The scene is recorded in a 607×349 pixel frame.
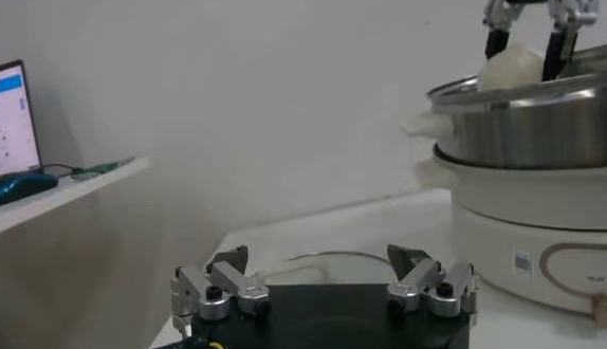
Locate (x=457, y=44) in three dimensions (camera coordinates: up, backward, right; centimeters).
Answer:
(24.5, -66.0, 29.1)

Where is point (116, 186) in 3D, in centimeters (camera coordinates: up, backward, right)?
(-2.9, -82.6, -44.8)

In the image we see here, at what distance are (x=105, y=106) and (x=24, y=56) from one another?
0.713 ft

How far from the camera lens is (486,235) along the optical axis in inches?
14.51

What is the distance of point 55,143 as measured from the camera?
81.8 cm

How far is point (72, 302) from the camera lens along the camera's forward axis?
3.046 ft

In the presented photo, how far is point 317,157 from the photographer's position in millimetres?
748

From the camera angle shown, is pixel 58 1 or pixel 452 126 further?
pixel 58 1

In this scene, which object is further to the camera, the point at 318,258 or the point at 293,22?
the point at 293,22

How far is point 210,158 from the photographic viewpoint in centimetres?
77.8

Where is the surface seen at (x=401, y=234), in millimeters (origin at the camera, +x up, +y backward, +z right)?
(-98, -574, 160)

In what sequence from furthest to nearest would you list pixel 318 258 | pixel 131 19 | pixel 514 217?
pixel 131 19, pixel 318 258, pixel 514 217

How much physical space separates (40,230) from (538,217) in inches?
41.85

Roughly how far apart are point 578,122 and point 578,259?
0.121 metres

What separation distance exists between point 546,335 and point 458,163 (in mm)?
173

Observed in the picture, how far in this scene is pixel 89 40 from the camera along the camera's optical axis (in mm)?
749

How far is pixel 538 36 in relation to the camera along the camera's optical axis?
0.639 meters

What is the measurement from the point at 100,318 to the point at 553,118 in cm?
108.2

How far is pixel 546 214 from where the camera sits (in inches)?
12.22

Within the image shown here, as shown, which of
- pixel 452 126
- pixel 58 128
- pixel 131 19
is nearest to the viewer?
pixel 452 126

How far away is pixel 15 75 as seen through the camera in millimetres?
722

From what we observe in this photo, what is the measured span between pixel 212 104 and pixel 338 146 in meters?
0.287

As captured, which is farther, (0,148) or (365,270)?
(0,148)
